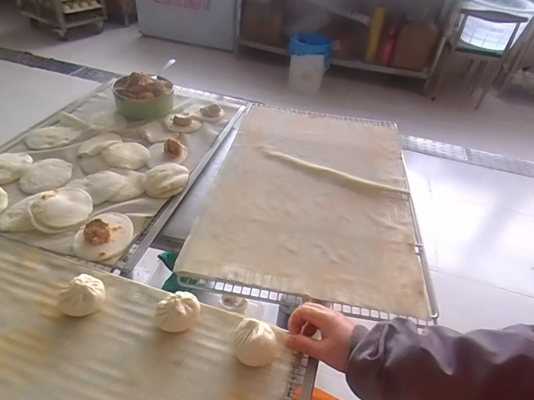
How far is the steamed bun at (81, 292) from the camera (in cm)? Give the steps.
Edges: (58, 295), (105, 295)
Actual span: about 6.3 cm
Apparent span = 105 - 58 = 47 px
Focal length: about 370 px
Distance from the camera = focal length * actual span / apparent span = 370 * 6.3 / 47 = 49.6 cm
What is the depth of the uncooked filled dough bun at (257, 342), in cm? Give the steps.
Edges: (253, 318), (253, 366)
Actual span: about 6.2 cm
Apparent span = 366 - 318 = 48 px
Distance from the camera = focal length * actual span / apparent span = 370 * 6.2 / 48 = 47.8 cm
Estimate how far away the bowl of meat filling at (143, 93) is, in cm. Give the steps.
Edges: (113, 96), (174, 96)
Actual span: about 15.4 cm
Apparent span = 174 - 113 = 61 px
Distance from the camera = focal length * actual span / apparent span = 370 * 15.4 / 61 = 93.4 cm
